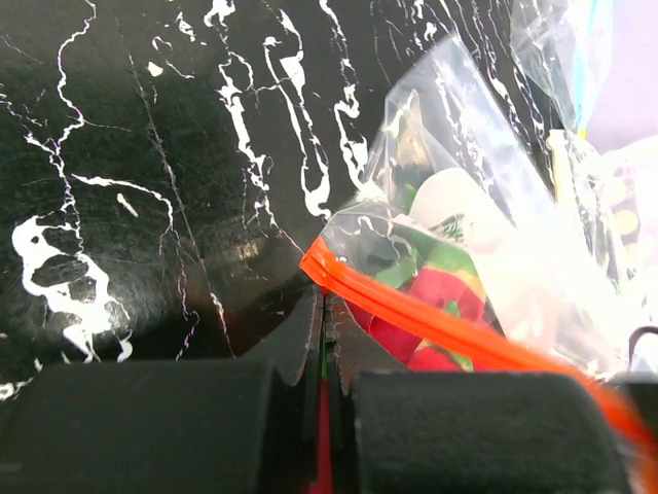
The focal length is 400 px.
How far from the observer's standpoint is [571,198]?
0.41m

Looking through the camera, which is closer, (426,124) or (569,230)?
(426,124)

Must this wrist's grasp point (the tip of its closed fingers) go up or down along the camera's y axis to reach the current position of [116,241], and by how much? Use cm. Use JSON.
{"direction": "up", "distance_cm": 2.3}

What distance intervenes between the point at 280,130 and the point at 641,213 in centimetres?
47.3

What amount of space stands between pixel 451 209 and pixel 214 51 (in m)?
0.20

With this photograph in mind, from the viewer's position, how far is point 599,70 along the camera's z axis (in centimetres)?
46.2

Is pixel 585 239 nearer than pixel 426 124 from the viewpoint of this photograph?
No

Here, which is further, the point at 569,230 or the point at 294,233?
the point at 569,230

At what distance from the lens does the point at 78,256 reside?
0.15 meters

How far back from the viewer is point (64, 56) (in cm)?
15.9

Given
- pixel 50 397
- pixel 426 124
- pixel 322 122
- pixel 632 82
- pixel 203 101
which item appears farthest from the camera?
pixel 632 82

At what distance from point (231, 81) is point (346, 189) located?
3.42 inches

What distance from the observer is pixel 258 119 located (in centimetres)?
21.1

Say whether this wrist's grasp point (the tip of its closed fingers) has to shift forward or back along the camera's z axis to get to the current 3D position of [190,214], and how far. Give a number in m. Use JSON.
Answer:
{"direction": "forward", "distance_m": 0.032}

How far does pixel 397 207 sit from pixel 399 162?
0.111 feet

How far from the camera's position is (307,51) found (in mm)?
239

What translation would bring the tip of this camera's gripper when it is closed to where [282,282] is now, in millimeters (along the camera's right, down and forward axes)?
(-23, -3, 56)

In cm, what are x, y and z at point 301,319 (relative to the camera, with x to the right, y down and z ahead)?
(-0.8, 1.9, 11.2)

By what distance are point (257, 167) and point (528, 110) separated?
0.34 meters

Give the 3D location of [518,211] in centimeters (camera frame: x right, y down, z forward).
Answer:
(17.6, -3.7, 37.2)

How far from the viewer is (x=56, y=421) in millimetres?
32

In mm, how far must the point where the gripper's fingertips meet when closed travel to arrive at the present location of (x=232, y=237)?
67

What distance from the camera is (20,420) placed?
3.2 centimetres

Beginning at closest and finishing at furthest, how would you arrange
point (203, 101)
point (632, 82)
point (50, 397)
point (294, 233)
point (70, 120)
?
1. point (50, 397)
2. point (70, 120)
3. point (203, 101)
4. point (294, 233)
5. point (632, 82)

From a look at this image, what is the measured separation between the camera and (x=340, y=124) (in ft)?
0.81

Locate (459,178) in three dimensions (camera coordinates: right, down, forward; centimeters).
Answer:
(10.3, -5.8, 32.2)

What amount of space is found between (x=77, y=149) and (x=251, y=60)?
0.10 metres
